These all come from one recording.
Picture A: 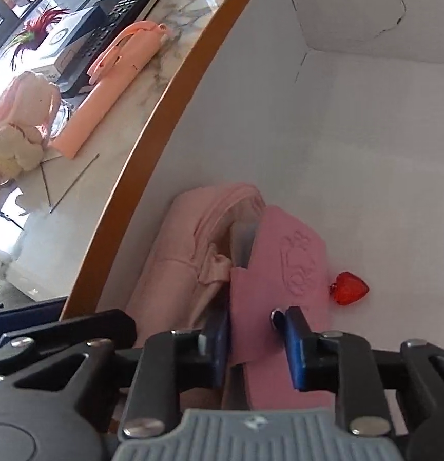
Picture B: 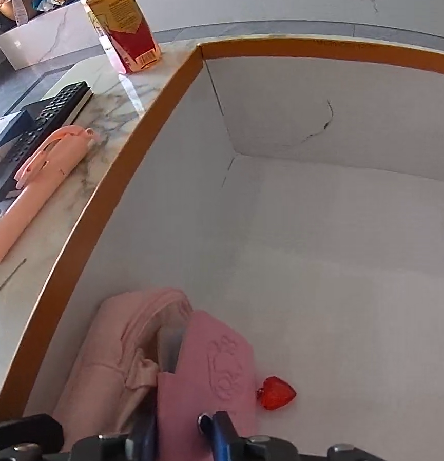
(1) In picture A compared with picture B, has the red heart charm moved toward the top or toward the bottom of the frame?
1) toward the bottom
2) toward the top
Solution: 2
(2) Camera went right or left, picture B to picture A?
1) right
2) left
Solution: 2
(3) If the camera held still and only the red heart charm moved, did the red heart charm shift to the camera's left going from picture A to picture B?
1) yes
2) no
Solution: 1
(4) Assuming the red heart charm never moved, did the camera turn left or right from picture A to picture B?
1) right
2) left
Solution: 1
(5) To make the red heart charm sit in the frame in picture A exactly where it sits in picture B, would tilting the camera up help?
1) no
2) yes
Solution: 2
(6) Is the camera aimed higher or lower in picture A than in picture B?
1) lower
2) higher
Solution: 1
